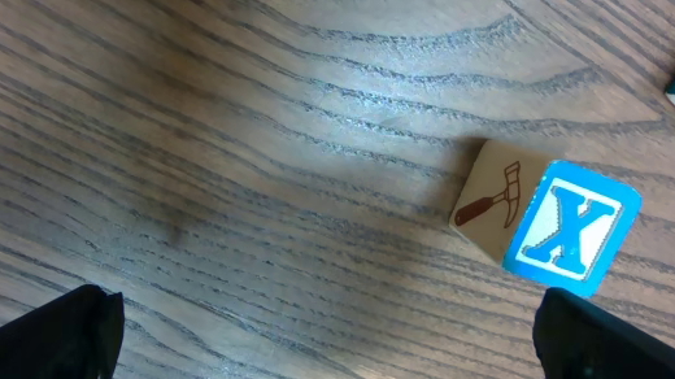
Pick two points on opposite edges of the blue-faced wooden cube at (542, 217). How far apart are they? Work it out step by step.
Real span ≈ 3.0 cm
Edges: (520, 274), (566, 161)
Span in pixels = sqrt((566 - 520)^2 + (274 - 161)^2) = 122 px
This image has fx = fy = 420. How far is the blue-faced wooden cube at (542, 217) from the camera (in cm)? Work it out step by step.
Distance = focal length * real span / span in pixels = 420 * 3.0 / 122 = 10.3 cm
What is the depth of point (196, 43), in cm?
11.4
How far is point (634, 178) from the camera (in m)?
0.14
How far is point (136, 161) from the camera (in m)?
0.12
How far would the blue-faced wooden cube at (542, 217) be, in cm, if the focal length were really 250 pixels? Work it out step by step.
Distance = focal length * real span / span in pixels = 250 * 3.0 / 122 = 6.1 cm
